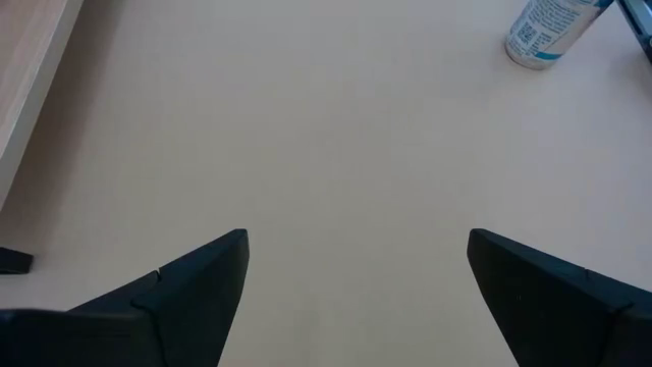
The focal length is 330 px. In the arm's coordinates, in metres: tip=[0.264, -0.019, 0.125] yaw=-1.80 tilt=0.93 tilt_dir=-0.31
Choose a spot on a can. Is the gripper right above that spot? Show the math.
Can: pixel (553, 21)
Where the gripper would land: (328, 314)
Offset right in the image ≈ 0.178 m
Offset up in the image ≈ 0.216 m
Image right, in the arm's axes = (cos(yaw), sin(yaw)) = (cos(-1.80), sin(-1.80)) = (-0.227, -0.974)
Image up, in the arm's axes = (-sin(yaw), cos(yaw)) = (0.974, -0.227)
Move = offset right * image right + offset up * image up = 0.178 * (-0.227, -0.974) + 0.216 * (0.974, -0.227) = (0.170, -0.222) m
New position = tip + move = (0.264, -0.019) + (0.170, -0.222) = (0.434, -0.241) m
Length of the move = sqrt(0.170^2 + (-0.222)^2) = 0.280 m
Lined up (within 0.02 m)? 0.280 >= 0.02, so no
